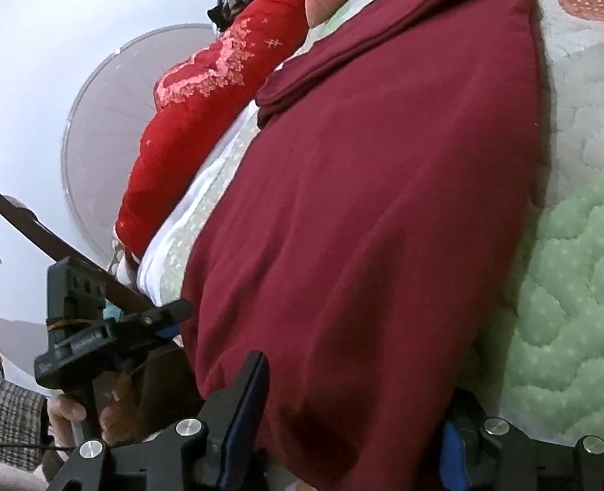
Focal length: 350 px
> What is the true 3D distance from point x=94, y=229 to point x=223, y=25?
104.4 centimeters
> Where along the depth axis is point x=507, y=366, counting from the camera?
7.9 centimeters
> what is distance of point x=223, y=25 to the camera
119.2 centimeters
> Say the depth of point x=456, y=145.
10.4 centimeters
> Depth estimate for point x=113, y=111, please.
141.3 centimeters
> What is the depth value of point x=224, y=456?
6.9 centimeters
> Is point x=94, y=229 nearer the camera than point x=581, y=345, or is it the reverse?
point x=581, y=345
